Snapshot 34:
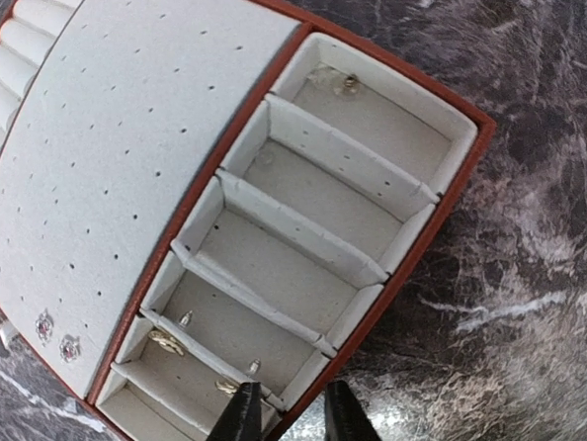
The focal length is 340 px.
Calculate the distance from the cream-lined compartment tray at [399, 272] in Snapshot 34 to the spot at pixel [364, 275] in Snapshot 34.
1.2 centimeters.
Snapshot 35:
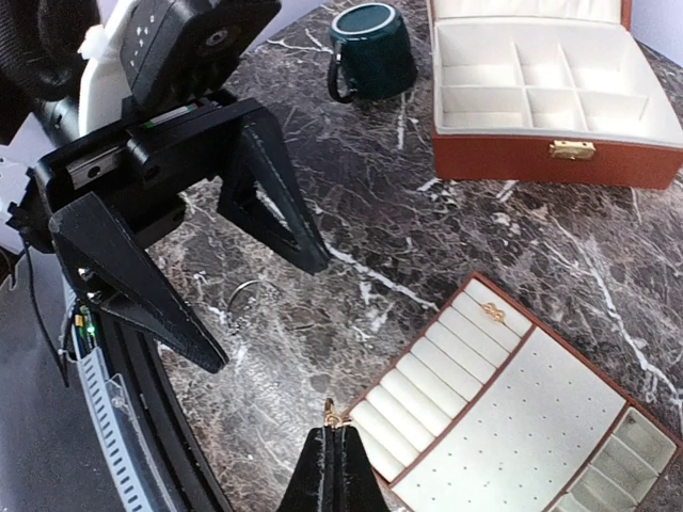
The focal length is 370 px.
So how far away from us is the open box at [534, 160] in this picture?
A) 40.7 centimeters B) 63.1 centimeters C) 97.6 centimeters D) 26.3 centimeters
D)
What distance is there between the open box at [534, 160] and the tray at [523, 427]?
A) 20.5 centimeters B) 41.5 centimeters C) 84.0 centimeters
A)
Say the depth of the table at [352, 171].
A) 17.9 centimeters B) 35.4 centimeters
B)
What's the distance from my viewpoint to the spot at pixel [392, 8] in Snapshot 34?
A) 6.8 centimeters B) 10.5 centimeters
B)
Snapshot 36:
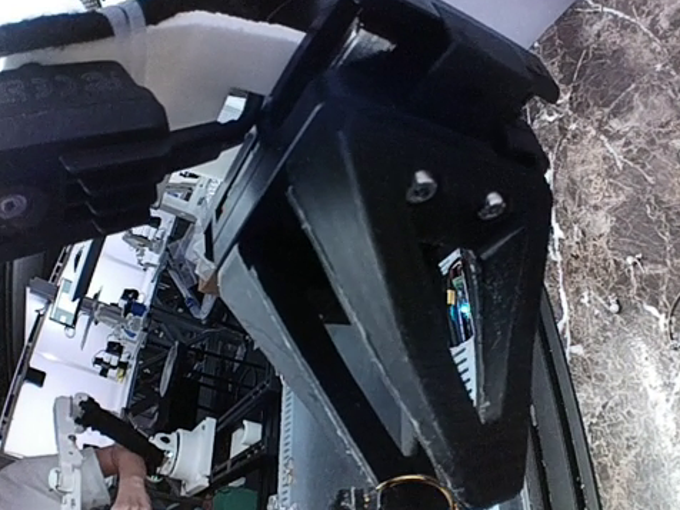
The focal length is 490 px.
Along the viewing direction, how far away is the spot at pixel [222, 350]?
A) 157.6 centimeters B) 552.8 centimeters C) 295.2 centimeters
C)
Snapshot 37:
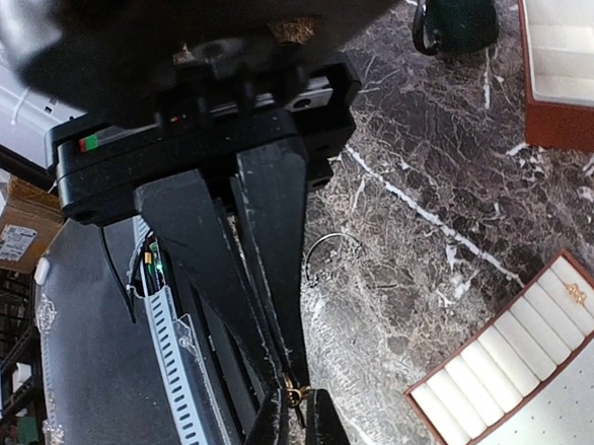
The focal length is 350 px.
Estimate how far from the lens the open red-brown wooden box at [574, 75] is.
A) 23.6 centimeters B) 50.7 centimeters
A)
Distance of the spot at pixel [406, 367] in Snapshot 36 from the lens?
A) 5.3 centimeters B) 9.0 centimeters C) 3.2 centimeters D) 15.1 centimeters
B)
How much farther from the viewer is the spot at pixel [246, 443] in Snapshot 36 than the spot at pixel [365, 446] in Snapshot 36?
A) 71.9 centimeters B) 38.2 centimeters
A)
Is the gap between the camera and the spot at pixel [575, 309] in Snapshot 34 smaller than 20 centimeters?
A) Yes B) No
A)
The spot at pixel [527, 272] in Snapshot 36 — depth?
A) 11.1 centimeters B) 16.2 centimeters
A)
